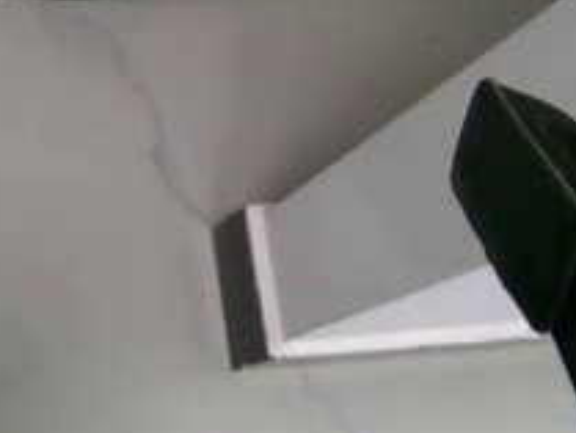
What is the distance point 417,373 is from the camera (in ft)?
3.499

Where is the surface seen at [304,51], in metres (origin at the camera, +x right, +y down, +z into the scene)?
(0.017, -0.200, 1.114)

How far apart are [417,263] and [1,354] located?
430 mm

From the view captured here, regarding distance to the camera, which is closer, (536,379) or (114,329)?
(114,329)

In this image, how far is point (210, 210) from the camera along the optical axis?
3.309ft

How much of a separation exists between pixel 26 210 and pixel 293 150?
1.064ft

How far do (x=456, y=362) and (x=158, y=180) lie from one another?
0.389 metres

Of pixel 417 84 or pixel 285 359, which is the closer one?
pixel 285 359

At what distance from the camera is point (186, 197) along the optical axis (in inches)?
39.30

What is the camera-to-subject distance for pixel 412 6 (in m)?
1.202

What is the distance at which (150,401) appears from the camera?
36.48 inches

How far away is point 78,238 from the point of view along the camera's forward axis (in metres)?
0.933

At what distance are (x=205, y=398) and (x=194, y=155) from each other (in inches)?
10.33

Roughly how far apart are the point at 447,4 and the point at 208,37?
34.4cm

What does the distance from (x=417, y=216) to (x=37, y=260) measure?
42.0 cm

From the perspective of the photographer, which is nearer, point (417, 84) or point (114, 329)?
point (114, 329)

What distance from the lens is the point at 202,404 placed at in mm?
951

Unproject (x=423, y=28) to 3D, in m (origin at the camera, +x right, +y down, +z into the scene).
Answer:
(0.165, -0.239, 1.200)

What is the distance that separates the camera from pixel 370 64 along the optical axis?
3.776 ft

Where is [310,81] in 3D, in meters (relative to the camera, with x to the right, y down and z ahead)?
(0.023, -0.162, 1.105)

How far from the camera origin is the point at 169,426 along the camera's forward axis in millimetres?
929
